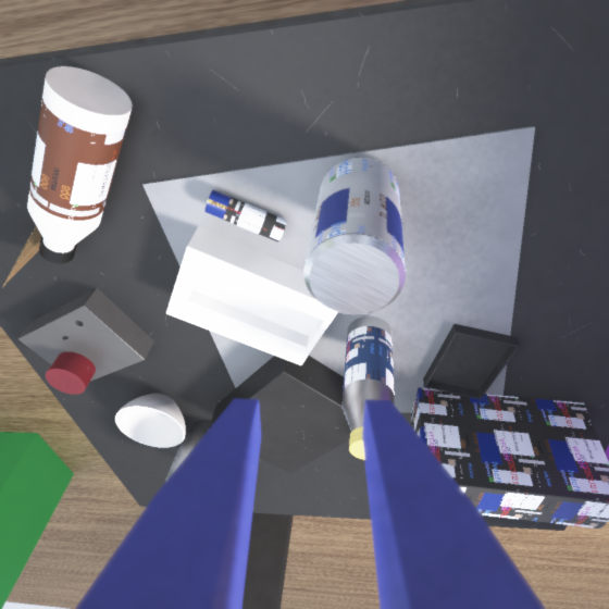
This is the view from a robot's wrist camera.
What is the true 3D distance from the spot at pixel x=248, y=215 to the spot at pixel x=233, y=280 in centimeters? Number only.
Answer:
6.3
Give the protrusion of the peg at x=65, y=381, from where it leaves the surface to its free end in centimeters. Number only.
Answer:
2.6
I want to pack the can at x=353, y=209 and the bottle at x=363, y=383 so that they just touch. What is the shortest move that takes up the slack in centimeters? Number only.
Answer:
10.8
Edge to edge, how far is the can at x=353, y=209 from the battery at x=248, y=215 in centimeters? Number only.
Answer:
3.4
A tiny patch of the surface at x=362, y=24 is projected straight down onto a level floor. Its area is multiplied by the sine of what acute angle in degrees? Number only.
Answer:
90
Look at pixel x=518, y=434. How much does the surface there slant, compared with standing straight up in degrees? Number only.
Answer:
0
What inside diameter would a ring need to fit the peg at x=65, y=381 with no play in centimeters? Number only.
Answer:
4.6
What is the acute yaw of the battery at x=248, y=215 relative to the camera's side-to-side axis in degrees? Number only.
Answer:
22
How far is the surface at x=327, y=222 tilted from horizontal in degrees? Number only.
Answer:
90
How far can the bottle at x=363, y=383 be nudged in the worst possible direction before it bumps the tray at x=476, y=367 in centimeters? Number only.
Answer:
5.5
